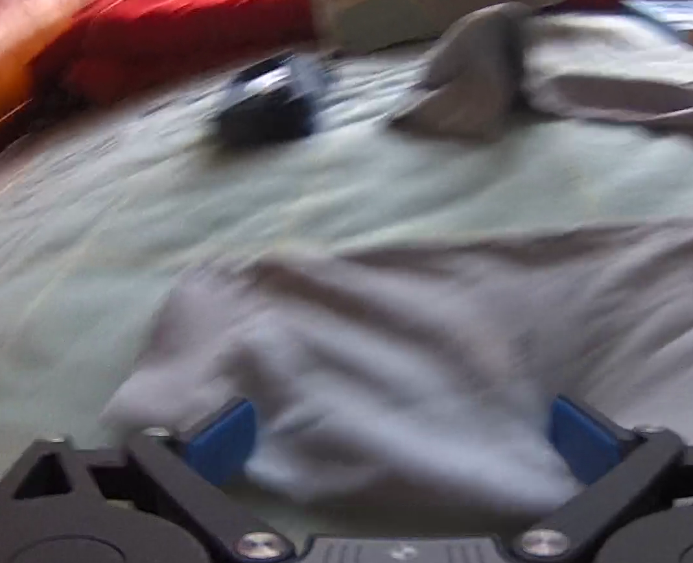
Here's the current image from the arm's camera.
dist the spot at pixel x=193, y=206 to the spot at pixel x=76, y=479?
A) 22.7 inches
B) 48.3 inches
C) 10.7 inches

C) 10.7 inches

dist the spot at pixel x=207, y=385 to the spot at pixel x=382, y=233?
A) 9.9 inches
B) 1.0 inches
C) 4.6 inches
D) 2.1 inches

C) 4.6 inches

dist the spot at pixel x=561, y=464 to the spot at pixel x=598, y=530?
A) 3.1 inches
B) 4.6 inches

A) 3.1 inches

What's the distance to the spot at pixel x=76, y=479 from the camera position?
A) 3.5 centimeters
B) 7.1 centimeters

B) 7.1 centimeters

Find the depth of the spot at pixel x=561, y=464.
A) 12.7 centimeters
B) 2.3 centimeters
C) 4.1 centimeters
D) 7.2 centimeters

A) 12.7 centimeters

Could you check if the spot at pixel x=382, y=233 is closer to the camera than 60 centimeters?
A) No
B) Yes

B) Yes

